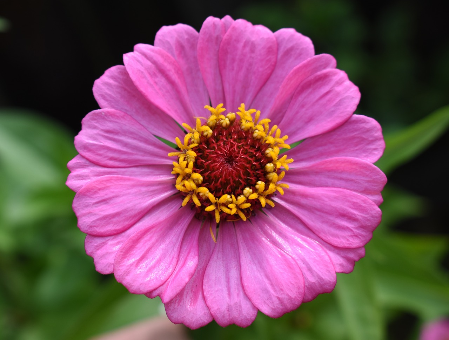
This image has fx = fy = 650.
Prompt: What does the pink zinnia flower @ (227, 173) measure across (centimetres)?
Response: 6.5

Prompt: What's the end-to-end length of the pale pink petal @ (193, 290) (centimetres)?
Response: 2.0

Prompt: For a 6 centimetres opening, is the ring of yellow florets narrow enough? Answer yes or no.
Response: yes

